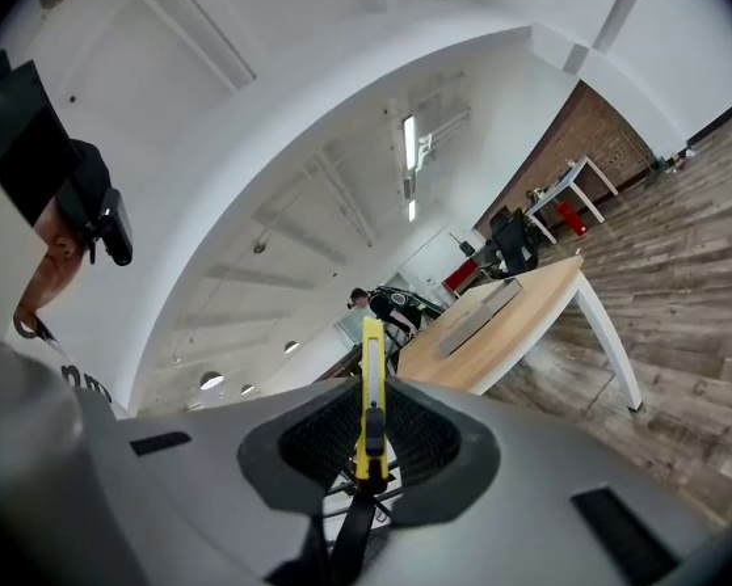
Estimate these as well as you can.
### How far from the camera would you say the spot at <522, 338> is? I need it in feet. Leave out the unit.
1.4

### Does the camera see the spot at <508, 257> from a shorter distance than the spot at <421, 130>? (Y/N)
Y.

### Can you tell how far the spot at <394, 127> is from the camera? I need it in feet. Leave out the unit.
7.9

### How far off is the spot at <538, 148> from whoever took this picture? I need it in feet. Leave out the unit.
6.0

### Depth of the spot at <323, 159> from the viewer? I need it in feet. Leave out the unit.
7.5

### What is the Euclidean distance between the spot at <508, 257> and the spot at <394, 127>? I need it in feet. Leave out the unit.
8.2

